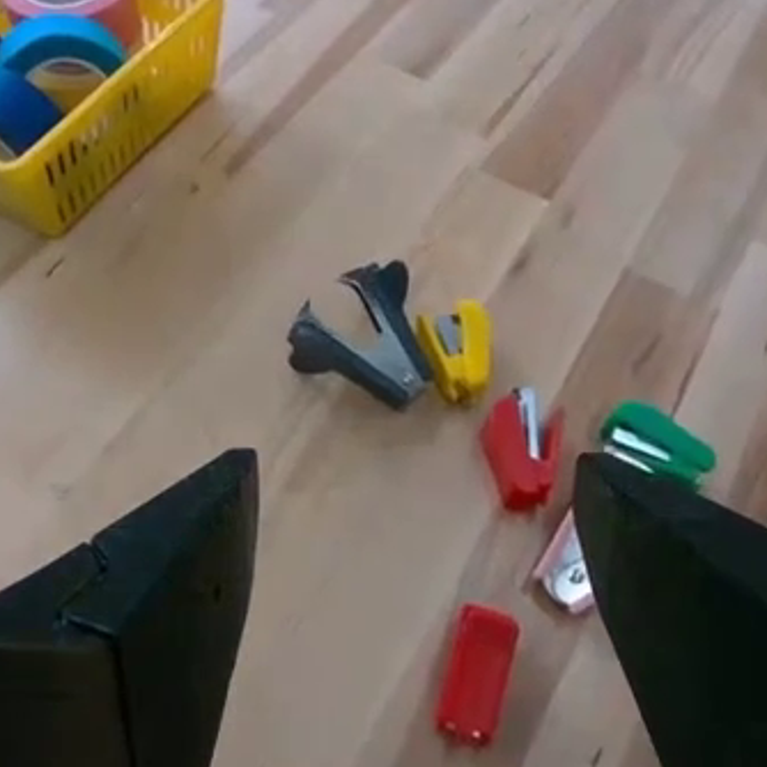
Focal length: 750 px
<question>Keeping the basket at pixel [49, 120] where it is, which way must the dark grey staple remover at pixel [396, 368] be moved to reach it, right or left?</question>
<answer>left</answer>
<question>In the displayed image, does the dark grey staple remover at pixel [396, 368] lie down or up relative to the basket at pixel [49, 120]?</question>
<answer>down</answer>
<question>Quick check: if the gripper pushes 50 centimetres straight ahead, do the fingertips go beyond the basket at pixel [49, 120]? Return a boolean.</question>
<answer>true</answer>
